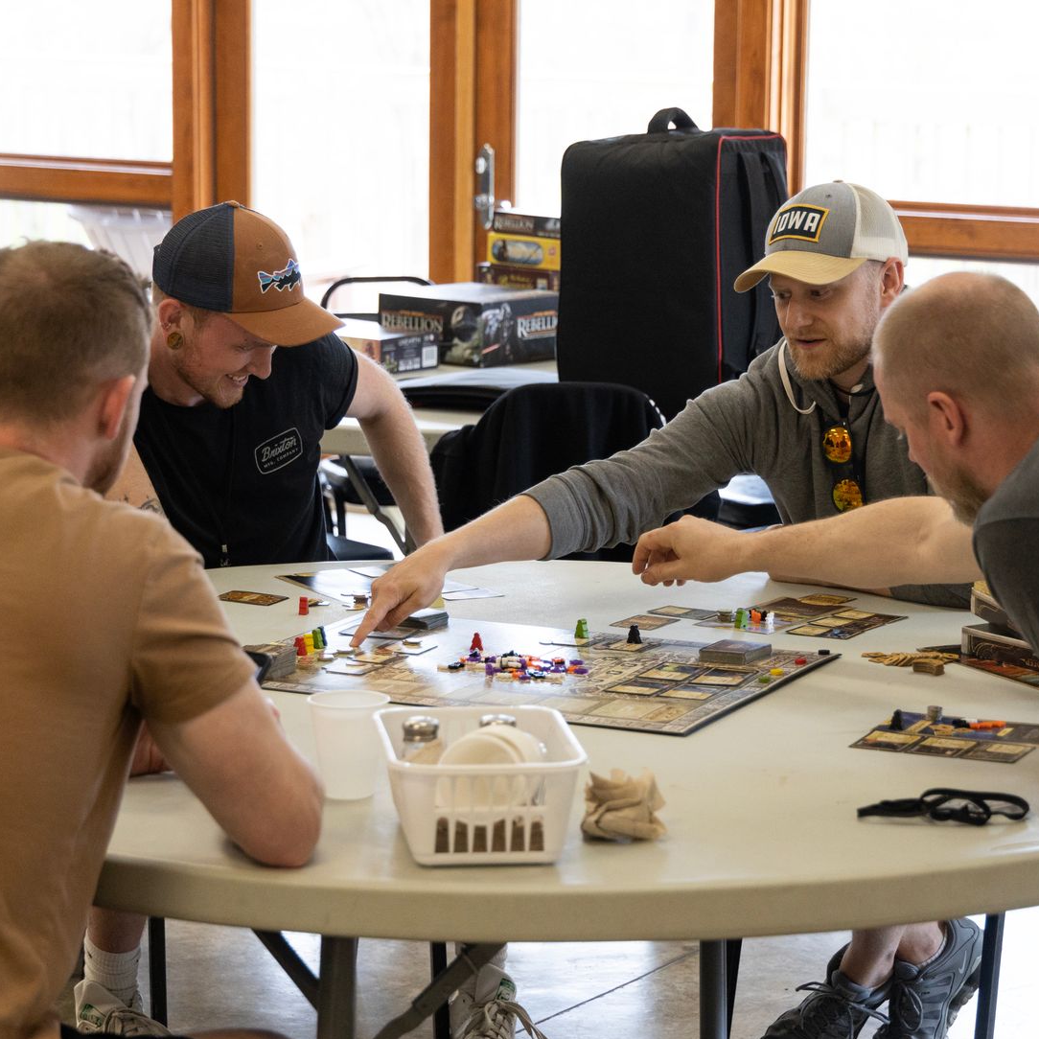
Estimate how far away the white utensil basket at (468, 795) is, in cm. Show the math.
Edges: (384, 759), (586, 759)
Real size ≈ 26.7 cm
Size in pixels = 586 - 384 = 202 px
Focal length ≈ 4130 px
Depth = focal length · real size / size in pixels = 4130 · 26.7 / 202 = 545.9 cm
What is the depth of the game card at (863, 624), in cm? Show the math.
Edges: (830, 638), (898, 615)
Real size ≈ 11.6 cm
Size in pixels = √((898 - 830)² + (638 - 615)²) = 72 px
Depth = focal length · real size / size in pixels = 4130 · 11.6 / 72 = 665.4 cm
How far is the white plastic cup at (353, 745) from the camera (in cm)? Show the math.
Edges: (347, 690), (347, 800)
Real size ≈ 15.2 cm
Size in pixels = 800 - 690 = 110 px
Depth = focal length · real size / size in pixels = 4130 · 15.2 / 110 = 570.7 cm
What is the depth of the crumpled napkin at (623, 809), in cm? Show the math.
Edges: (585, 805), (664, 805)
Real size ≈ 10.7 cm
Size in pixels = 664 - 585 = 79 px
Depth = focal length · real size / size in pixels = 4130 · 10.7 / 79 = 559.4 cm
